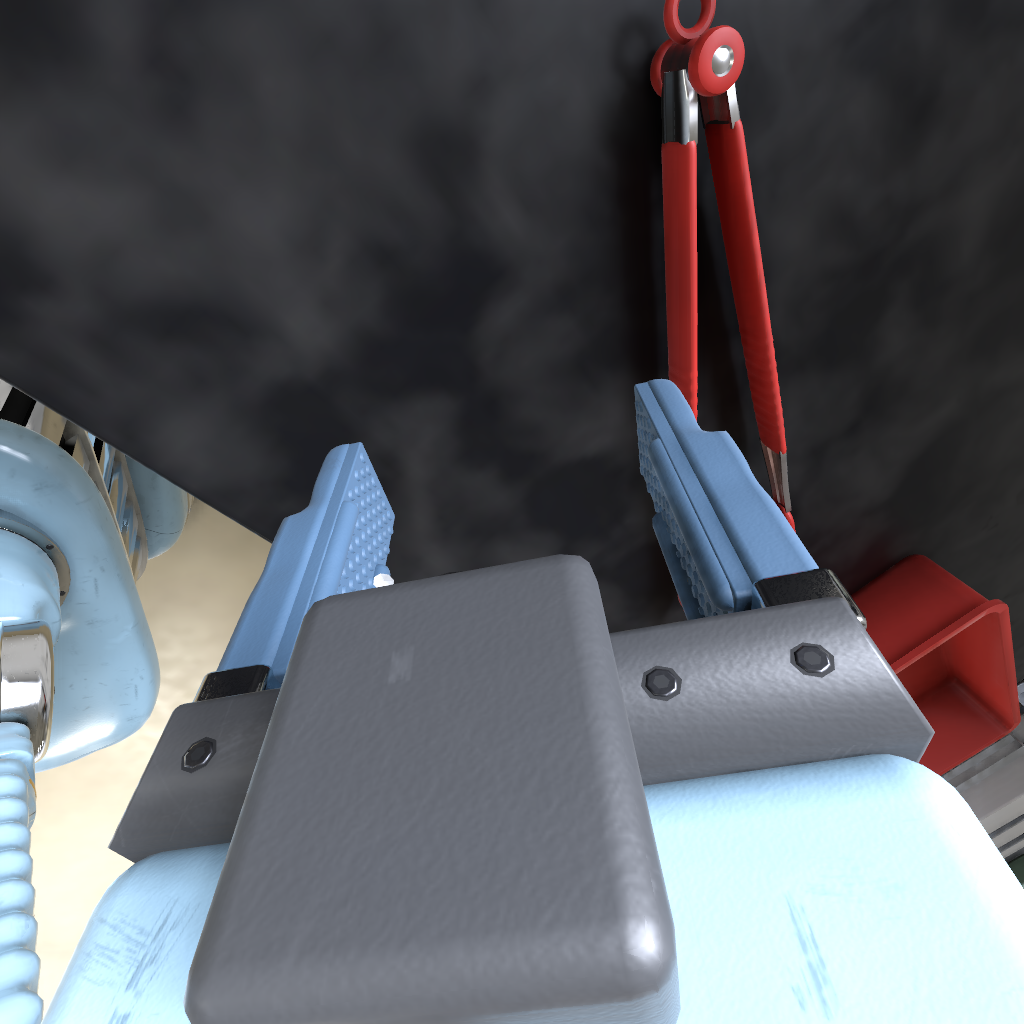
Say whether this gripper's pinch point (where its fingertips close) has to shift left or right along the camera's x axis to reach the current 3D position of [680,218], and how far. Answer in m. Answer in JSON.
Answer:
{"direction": "right", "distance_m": 0.060}

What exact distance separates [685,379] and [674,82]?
0.099 metres

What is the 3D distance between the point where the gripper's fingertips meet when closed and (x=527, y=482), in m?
0.102

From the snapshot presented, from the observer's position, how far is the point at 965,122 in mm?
222

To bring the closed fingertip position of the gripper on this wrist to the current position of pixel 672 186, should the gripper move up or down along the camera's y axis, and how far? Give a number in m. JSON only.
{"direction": "up", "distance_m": 0.095}

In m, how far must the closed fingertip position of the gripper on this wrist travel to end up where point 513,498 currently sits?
0.105

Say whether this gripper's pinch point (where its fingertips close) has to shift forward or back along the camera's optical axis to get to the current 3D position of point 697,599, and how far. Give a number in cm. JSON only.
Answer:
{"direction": "back", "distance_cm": 4.2}

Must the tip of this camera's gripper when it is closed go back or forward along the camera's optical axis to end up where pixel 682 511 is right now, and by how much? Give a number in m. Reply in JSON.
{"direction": "back", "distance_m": 0.052}

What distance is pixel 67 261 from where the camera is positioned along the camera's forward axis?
0.165 meters

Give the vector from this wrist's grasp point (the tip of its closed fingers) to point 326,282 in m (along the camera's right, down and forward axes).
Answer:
(-0.062, -0.062, 0.031)

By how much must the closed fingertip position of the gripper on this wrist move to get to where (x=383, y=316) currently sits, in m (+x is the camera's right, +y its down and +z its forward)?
(-0.045, -0.055, 0.042)

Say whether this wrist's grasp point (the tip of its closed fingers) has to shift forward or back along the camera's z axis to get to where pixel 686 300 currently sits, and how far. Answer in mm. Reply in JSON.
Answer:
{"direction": "forward", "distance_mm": 48}

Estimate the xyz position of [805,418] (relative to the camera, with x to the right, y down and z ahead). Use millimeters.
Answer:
(153, -49, 287)

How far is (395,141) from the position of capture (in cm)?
17.2

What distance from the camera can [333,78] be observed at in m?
0.159

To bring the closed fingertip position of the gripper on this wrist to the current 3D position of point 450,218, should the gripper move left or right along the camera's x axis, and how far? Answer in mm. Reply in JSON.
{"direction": "left", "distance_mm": 19}

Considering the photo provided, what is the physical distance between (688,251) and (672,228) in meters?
0.011

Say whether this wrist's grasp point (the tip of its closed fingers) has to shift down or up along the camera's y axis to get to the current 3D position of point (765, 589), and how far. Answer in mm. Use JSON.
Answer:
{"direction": "down", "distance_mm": 28}

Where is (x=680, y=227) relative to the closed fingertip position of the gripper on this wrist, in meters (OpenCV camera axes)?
(0.061, -0.083, 0.036)
